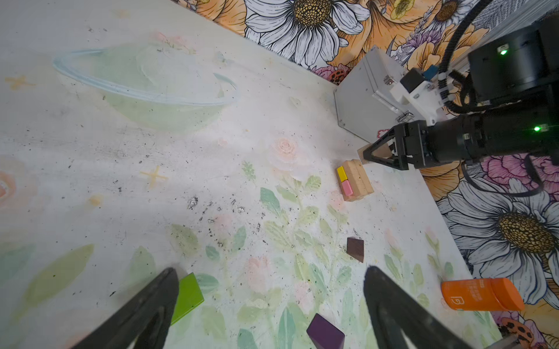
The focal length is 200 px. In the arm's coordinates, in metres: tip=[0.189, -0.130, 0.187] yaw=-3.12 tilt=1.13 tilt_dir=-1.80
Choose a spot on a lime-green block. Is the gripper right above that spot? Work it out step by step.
Lime-green block: at (191, 298)
Where the gripper would land: (202, 298)
Error right in the image ~ -0.011 m
Error up in the image ~ -0.001 m
Image right, in the arm's axes = (cos(yaw), sin(yaw)) = (cos(-3.12), sin(-3.12)) = (-1.000, -0.022)
Image up, in the arm's axes = (-sin(yaw), cos(yaw)) = (0.022, -1.000)
Move = error right * image right + error up * image up = -0.011 * (-1.000, -0.022) + (-0.001) * (0.022, -1.000) = (0.011, 0.001) m
Target = tip + move = (0.189, -0.130) + (0.011, 0.001) = (0.200, -0.129) m
Distance to move = sqrt(0.011**2 + 0.001**2) = 0.011 m
Lined up (within 0.02 m)? 0.011 < 0.02, so yes
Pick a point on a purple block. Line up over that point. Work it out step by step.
Purple block: at (327, 337)
Where the gripper would land: (202, 298)
Error right in the image ~ 0.167 m
Error up in the image ~ -0.038 m
Image right, in the arm's axes = (cos(yaw), sin(yaw)) = (cos(-3.12), sin(-3.12)) = (-1.000, -0.022)
Image up, in the arm's axes = (-sin(yaw), cos(yaw)) = (0.022, -1.000)
Move = error right * image right + error up * image up = 0.167 * (-1.000, -0.022) + (-0.038) * (0.022, -1.000) = (-0.168, 0.034) m
Target = tip + move = (0.189, -0.130) + (-0.168, 0.034) = (0.021, -0.096) m
Distance to move = sqrt((-0.168)**2 + 0.034**2) = 0.171 m
Lined up before the move (within 0.02 m)? 0.171 >= 0.02, so no
